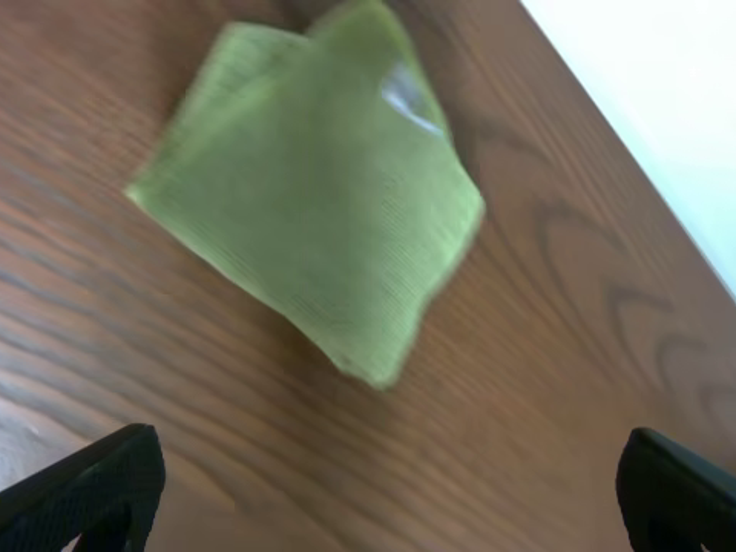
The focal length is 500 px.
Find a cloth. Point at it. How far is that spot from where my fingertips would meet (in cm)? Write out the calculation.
Where the fingertips would meet: pixel (380, 453), depth: about 9.5 cm
Cloth: pixel (313, 184), depth: about 26.4 cm
Forward = object depth - fingertip depth = 26.4 - 9.5 = 16.9 cm
Right of the fingertips: about -3.7 cm
Down from the fingertips: about -8.3 cm
Straight-line distance = sqrt(forward^2 + right^2 + down^2) = sqrt(16.9^2 + (-3.7)^2 + (-8.3)^2) = 19.2 cm
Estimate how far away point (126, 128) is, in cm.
21.7
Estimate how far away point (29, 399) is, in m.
0.208
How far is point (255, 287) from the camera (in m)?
0.253
